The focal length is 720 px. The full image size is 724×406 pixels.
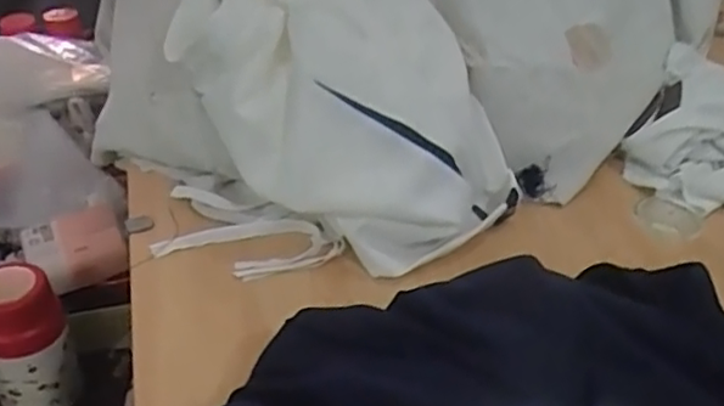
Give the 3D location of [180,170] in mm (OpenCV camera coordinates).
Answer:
(-182, -32, 724)

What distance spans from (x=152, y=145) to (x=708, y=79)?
59.5 centimetres

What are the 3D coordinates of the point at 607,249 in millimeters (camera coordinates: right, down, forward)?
(222, 42, 653)

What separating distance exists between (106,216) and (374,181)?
0.494 meters

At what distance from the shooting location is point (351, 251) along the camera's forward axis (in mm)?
637

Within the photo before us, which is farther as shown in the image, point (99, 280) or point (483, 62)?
point (99, 280)

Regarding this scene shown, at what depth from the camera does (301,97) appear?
60.2 cm

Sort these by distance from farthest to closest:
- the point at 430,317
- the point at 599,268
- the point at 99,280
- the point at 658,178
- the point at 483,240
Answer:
the point at 99,280 → the point at 658,178 → the point at 483,240 → the point at 599,268 → the point at 430,317

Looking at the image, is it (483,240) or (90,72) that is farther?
(90,72)

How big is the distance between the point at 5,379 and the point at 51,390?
0.054m

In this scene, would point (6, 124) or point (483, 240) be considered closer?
point (483, 240)

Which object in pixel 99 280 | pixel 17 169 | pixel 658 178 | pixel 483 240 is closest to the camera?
pixel 483 240

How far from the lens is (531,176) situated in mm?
702

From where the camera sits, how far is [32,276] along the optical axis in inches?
32.34

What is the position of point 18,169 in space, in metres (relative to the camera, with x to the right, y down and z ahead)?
(-0.515, -0.050, 1.080)

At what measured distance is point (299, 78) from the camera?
1.977 feet

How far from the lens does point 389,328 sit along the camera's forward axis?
0.451 meters

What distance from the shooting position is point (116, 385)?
948 mm

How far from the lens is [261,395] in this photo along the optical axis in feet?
1.409

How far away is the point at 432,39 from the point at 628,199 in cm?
25.0

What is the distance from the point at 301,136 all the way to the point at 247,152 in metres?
0.057

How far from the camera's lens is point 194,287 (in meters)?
0.609

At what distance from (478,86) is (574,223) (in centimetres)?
15.8
